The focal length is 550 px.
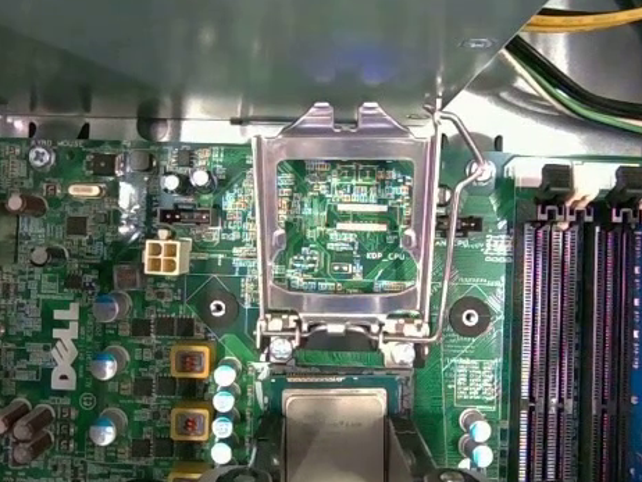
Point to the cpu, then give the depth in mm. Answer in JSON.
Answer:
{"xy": [335, 441], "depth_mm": 159}

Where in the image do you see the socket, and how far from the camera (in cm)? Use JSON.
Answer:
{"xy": [321, 370], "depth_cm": 16.2}

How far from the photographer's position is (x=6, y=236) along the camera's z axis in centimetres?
16.2

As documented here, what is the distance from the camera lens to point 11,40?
0.103 m

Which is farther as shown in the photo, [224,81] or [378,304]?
[378,304]

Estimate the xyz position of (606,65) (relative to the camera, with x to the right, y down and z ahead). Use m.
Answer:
(0.091, -0.056, 0.174)

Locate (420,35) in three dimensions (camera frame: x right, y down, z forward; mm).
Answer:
(17, -36, 95)

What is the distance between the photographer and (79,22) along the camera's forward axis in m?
0.093

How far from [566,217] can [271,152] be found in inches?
3.31

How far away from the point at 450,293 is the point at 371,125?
0.060 meters

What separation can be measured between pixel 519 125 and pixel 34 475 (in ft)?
0.609

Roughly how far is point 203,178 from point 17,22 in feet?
0.222

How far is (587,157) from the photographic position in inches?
6.64

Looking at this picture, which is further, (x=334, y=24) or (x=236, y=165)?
(x=236, y=165)

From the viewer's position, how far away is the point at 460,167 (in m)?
0.165

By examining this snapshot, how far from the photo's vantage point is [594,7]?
175 mm

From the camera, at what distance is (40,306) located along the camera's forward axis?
6.57 inches

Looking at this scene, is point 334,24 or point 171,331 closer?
point 334,24

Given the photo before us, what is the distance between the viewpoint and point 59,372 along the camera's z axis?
0.548 feet
